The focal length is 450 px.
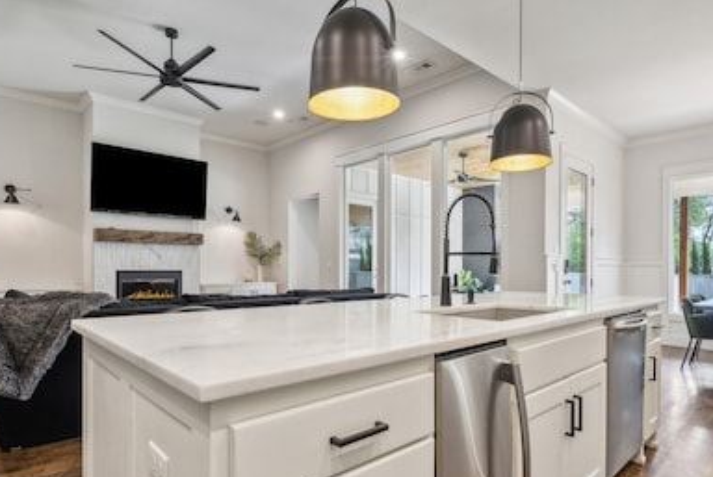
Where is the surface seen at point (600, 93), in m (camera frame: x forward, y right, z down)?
(4.88, 2.57, -1.50)

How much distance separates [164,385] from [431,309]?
1363 mm

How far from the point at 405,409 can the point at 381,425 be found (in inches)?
3.9

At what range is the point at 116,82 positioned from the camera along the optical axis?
5758 mm

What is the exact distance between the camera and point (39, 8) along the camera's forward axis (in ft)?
13.7

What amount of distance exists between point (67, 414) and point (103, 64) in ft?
13.5

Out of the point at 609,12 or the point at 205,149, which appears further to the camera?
the point at 205,149

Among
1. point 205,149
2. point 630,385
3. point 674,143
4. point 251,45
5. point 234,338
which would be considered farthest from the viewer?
point 205,149

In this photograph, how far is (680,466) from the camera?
238 cm

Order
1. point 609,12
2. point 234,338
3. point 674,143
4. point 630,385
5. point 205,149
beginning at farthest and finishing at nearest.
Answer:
1. point 205,149
2. point 674,143
3. point 609,12
4. point 630,385
5. point 234,338

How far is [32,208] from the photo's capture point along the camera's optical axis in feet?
20.5

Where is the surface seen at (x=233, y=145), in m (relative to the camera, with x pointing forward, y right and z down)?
(8.19, -2.19, -1.60)

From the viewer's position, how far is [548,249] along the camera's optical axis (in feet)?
15.3

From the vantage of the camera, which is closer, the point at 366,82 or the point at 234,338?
the point at 234,338

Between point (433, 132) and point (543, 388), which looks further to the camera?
point (433, 132)

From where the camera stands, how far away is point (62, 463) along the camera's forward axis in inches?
94.3

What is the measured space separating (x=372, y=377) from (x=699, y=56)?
4.59m

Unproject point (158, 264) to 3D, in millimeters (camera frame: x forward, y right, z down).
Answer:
(6501, -2838, 403)

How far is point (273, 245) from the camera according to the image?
8159mm

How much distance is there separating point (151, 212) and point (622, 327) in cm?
601

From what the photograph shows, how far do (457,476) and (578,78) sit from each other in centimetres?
440

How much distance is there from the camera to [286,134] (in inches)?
310

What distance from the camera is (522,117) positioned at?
2.40 m
